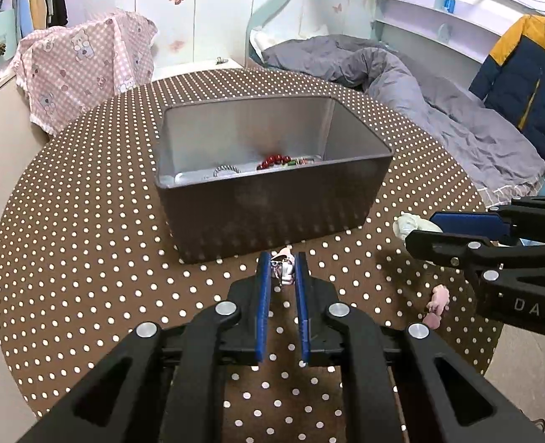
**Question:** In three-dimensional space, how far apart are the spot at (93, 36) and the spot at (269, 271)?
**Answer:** 42.2 inches.

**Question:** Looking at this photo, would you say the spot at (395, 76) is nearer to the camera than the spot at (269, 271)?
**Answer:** No.

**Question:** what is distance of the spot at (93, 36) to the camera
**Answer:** 23.3 inches.

